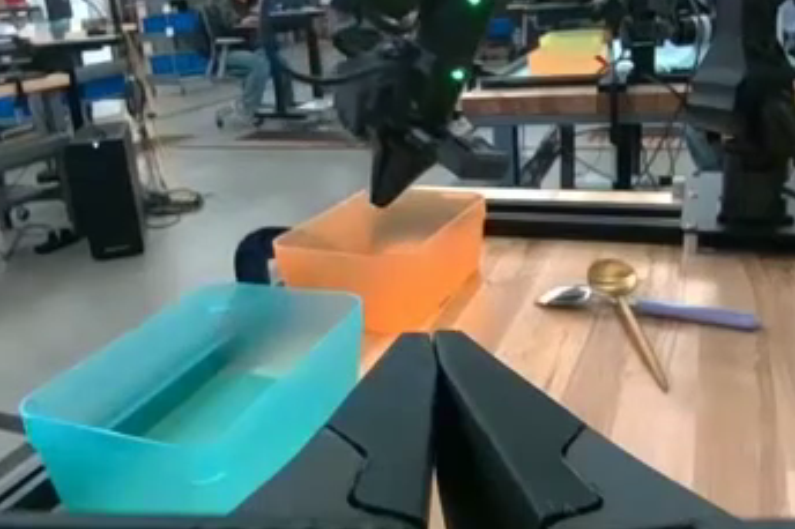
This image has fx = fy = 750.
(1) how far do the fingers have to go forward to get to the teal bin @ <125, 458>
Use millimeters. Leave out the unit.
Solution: 200
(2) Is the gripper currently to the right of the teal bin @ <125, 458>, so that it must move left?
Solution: yes
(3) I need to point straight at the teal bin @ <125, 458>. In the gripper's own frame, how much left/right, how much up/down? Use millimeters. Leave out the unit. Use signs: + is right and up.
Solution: (-126, -164)
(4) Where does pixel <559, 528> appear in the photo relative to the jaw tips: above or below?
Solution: below
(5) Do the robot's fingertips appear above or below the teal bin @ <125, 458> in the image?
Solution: above
